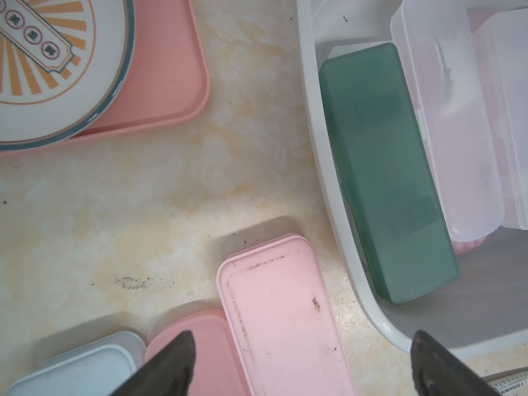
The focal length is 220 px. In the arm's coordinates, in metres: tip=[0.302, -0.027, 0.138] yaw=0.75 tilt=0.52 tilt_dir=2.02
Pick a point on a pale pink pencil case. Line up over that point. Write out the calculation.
Pale pink pencil case: at (280, 310)
Going straight down, the gripper lands at: (276, 275)
Offset right in the image ≈ 0.004 m
Offset up in the image ≈ -0.028 m
Image right, in the arm's axes = (cos(yaw), sin(yaw)) = (cos(0.75), sin(0.75)) = (0.732, 0.682)
Image up, in the arm's axes = (-sin(yaw), cos(yaw)) = (-0.682, 0.732)
Move = offset right × image right + offset up × image up = 0.004 × (0.732, 0.682) + (-0.028) × (-0.682, 0.732) = (0.022, -0.018) m
Target = tip + move = (0.302, -0.027) + (0.022, -0.018) = (0.324, -0.045) m
Length of the move = √(0.022² + (-0.018)²) = 0.028 m
Already lined up (within 0.02 m)? 0.028 ≥ 0.02, so no
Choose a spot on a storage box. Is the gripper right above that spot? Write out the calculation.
Storage box: at (521, 276)
Going straight down, the gripper lands at: (276, 275)
Offset right in the image ≈ 0.246 m
Offset up in the image ≈ -0.009 m
Image right, in the arm's axes = (cos(yaw), sin(yaw)) = (cos(0.75), sin(0.75)) = (0.732, 0.682)
Image up, in the arm's axes = (-sin(yaw), cos(yaw)) = (-0.682, 0.732)
Move = offset right × image right + offset up × image up = 0.246 × (0.732, 0.682) + (-0.009) × (-0.682, 0.732) = (0.186, 0.161) m
Target = tip + move = (0.302, -0.027) + (0.186, 0.161) = (0.488, 0.134) m
Length of the move = √(0.186² + 0.161²) = 0.246 m
Lined up (within 0.02 m)? 0.246 ≥ 0.02, so no
